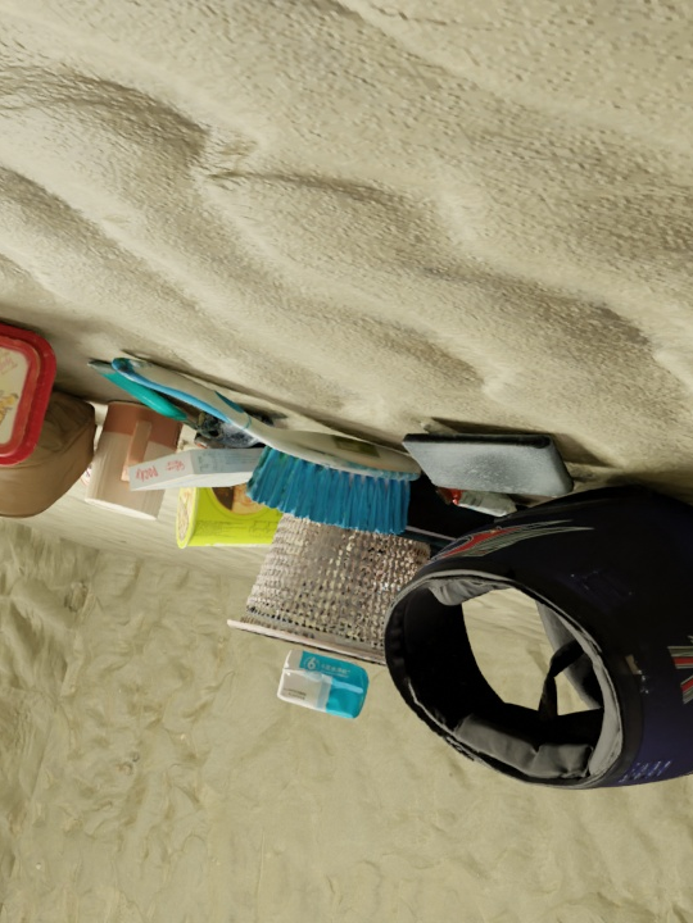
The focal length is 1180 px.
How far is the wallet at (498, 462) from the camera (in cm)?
95.1
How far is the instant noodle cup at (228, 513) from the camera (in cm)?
145.6
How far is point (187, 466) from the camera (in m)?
1.150
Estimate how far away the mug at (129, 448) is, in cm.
120.4
